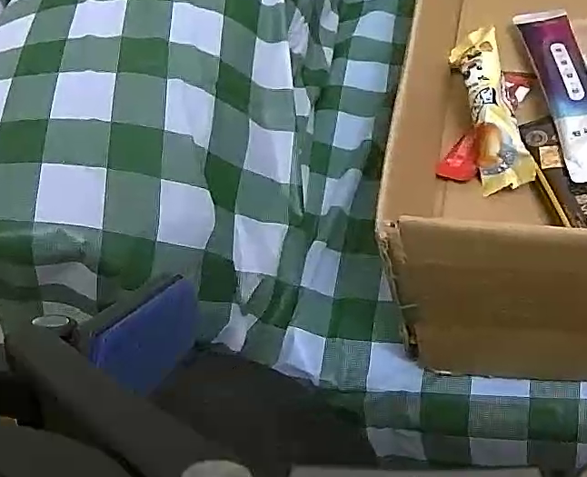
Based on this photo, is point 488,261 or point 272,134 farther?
point 272,134

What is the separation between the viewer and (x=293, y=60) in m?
0.454

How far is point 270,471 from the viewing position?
2.66 inches

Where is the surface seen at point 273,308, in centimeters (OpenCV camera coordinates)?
(-1.2, 4.1, 39.3)

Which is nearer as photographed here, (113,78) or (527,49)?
(113,78)

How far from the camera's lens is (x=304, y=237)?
0.414 m

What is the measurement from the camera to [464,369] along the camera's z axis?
36.3 cm

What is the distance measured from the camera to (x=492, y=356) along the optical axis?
1.129 feet

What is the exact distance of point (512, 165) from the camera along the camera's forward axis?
37.7 cm

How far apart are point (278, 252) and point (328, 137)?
0.122m

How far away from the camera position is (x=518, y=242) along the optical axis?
0.860 feet

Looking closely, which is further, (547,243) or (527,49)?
(527,49)

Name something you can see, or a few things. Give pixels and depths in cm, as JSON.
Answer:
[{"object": "purple-and-white stick pack", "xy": [574, 97], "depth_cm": 38.6}, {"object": "open cardboard box", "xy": [559, 301], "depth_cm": 28.9}, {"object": "dark bar", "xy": [583, 206], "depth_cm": 35.2}, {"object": "yellow bar", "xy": [488, 115], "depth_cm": 38.4}]

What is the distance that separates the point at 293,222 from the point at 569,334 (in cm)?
17.3

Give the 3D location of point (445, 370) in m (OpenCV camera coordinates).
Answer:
(0.083, 0.076, 0.371)

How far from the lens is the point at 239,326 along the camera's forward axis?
38.3cm

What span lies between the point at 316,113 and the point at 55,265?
241 mm
